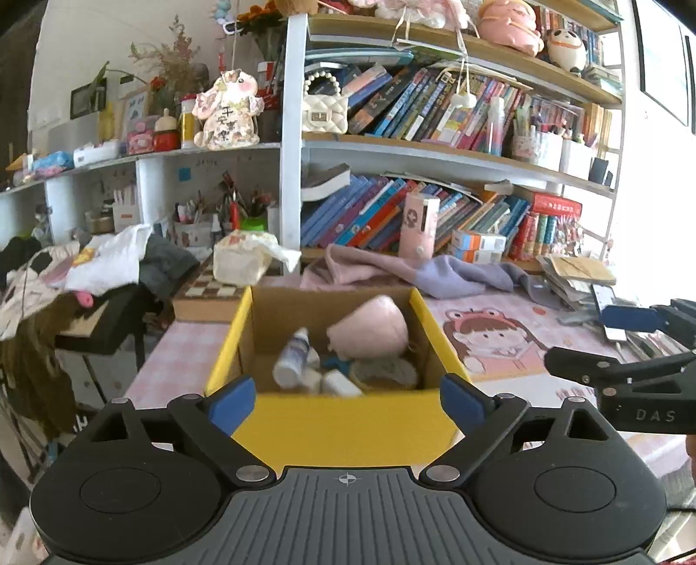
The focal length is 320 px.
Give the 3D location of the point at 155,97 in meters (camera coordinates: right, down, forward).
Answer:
(-0.559, -0.588, 0.676)

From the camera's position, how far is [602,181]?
2.206 ft

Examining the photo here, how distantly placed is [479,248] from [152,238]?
2.619ft

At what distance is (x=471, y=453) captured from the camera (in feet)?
0.215

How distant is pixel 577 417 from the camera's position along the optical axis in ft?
0.246

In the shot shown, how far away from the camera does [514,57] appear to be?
0.548 m

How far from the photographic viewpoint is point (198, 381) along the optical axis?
0.413 meters

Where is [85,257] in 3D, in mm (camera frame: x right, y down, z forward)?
(-599, -98, 553)

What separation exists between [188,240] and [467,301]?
0.751 meters

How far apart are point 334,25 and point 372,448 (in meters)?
0.808

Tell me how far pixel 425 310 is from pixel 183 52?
0.882 meters

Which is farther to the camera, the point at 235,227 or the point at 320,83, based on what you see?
the point at 235,227

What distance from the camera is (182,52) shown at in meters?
0.584

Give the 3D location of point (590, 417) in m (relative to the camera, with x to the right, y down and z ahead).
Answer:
(0.070, 0.034, 0.071)

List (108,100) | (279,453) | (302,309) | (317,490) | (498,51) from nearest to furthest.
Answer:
(317,490) → (279,453) → (302,309) → (498,51) → (108,100)

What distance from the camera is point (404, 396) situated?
263mm

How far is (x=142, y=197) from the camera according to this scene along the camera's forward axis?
69.7 cm

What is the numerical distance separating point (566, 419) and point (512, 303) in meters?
0.707

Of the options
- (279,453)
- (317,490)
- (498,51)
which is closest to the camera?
(317,490)

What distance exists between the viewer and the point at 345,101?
23.74 inches

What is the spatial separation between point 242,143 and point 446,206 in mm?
517

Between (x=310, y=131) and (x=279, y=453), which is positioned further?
(x=310, y=131)
